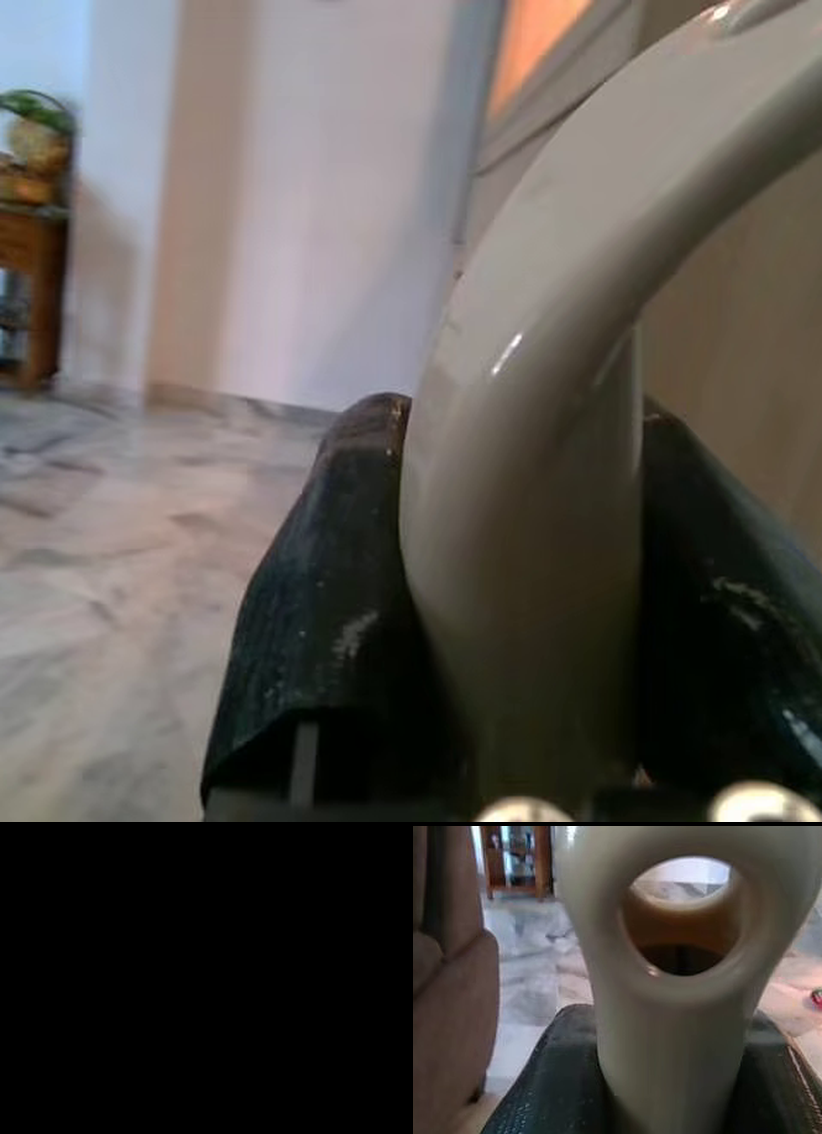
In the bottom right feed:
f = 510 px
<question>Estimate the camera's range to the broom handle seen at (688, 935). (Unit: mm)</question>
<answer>71mm.</answer>
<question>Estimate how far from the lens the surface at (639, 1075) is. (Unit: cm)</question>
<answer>6.7cm.</answer>
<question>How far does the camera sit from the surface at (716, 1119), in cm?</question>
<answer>7.4cm.</answer>
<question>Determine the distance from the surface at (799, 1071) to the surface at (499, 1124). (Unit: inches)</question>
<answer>1.7in.</answer>
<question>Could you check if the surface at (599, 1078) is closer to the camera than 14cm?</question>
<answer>Yes.</answer>
